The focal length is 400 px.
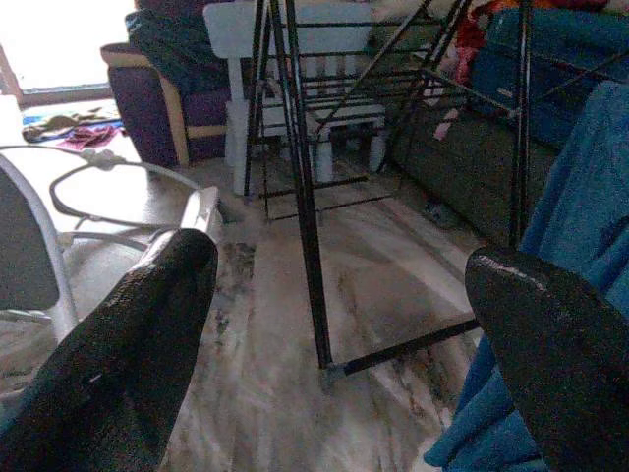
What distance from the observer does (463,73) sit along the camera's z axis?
129.8 cm

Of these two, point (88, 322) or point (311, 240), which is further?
point (311, 240)

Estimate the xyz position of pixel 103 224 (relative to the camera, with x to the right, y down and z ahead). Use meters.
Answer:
(-0.700, -0.033, 1.296)

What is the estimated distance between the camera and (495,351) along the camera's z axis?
90mm

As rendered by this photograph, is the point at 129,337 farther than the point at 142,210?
No

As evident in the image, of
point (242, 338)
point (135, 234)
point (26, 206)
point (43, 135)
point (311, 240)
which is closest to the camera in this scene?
point (26, 206)

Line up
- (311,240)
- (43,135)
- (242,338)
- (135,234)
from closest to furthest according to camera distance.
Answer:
(311,240) < (242,338) < (135,234) < (43,135)

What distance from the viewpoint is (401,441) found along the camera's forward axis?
33.05 inches

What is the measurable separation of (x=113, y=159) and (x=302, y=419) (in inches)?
33.52

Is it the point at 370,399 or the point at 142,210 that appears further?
the point at 142,210

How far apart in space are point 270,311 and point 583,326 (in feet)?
3.435

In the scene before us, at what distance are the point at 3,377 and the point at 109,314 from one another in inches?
43.40

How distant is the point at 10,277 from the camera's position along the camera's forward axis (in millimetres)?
369

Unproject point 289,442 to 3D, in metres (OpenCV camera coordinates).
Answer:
(-0.061, 0.427, 0.824)

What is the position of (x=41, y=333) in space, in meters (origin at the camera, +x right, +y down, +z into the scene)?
(-0.681, 0.243, 0.978)

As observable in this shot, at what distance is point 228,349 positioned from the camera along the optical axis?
98.4cm

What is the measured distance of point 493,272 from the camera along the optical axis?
3.52 inches

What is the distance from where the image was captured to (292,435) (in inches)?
32.85

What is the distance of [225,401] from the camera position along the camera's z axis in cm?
88.3

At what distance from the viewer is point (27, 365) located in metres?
0.913

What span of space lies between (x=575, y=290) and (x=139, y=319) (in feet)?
0.253

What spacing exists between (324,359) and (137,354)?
2.772ft

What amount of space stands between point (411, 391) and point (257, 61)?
86.8 centimetres
